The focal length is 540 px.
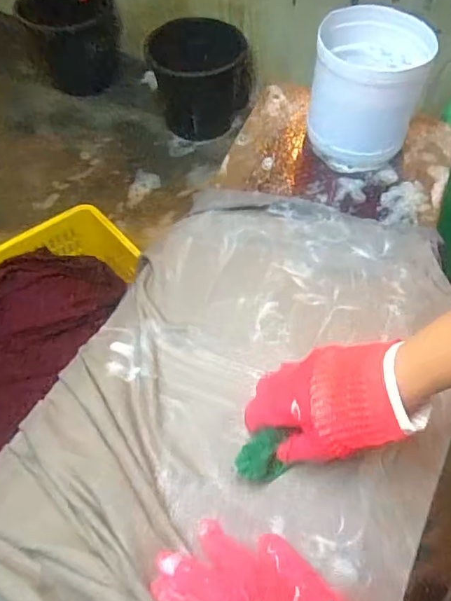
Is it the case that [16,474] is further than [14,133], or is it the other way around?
[14,133]

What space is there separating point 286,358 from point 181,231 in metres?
0.231

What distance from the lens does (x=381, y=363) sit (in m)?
0.484

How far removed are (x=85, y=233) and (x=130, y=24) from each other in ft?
3.123

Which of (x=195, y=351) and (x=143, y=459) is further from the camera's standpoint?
(x=195, y=351)

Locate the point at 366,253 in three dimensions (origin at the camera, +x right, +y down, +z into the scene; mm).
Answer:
(186, -62, 701)

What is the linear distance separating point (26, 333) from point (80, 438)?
1.866ft

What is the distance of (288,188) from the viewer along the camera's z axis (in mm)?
778

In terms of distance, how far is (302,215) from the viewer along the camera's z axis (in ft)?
2.408

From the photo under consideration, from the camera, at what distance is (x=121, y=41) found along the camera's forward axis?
1.836 m

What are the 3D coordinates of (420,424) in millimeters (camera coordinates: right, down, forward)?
(173, 109, 476)

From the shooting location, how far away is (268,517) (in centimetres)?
53.4

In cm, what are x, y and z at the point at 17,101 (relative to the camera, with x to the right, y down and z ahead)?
(-74.2, -71.0, 190.9)

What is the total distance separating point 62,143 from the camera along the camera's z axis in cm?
176.4

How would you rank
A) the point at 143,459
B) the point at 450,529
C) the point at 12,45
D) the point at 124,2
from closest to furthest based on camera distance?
1. the point at 143,459
2. the point at 450,529
3. the point at 124,2
4. the point at 12,45

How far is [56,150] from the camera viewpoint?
1.743 meters

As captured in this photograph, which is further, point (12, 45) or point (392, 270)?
point (12, 45)

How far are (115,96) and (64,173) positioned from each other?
39.5cm

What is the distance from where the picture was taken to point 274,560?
498 millimetres

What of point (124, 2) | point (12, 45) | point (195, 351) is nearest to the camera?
point (195, 351)

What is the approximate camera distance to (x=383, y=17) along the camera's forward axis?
0.729m

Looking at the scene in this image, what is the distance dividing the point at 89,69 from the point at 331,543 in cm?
179.3

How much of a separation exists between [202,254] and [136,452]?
26.6cm
